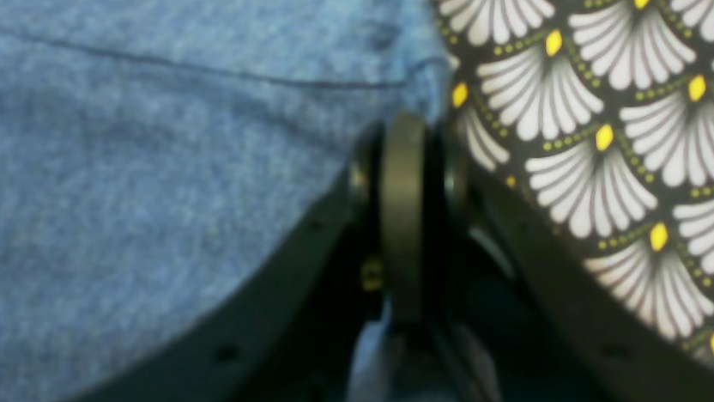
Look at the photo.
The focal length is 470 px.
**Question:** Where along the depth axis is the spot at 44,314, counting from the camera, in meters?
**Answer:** The spot at 44,314 sits about 0.135 meters away.

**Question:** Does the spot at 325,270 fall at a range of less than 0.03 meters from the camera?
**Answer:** No.

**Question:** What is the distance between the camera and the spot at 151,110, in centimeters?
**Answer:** Roughly 13.3 centimeters from the viewpoint.

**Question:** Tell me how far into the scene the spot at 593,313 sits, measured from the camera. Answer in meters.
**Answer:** Around 0.061 meters.

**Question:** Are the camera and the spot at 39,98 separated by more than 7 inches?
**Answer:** No.

